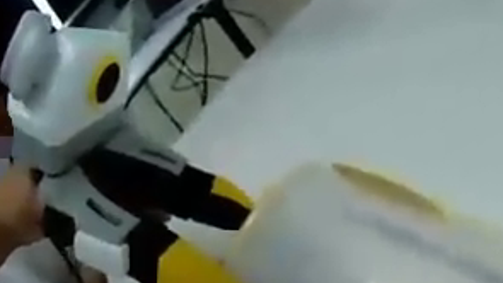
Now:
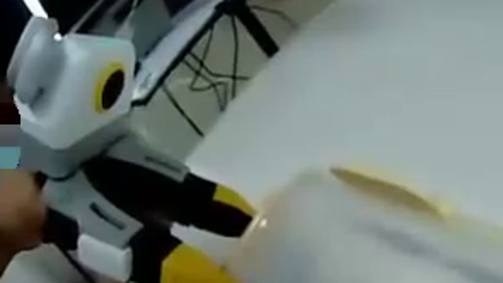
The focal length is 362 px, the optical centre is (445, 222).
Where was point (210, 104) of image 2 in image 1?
[192, 103]
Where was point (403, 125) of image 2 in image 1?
[327, 148]
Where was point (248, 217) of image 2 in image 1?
moved
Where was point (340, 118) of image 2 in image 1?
[280, 136]
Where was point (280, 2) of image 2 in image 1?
out of view
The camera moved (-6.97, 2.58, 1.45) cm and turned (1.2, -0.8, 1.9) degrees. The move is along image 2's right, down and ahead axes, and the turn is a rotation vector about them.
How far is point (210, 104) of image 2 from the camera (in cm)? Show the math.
In image 1: (192, 103)
Lens distortion: too large to triangulate
Depth by eye ≈ 79.1 cm
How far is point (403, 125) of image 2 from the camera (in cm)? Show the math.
In image 1: (327, 148)
Lens distortion: too large to triangulate
Depth by eye ≈ 30.4 cm
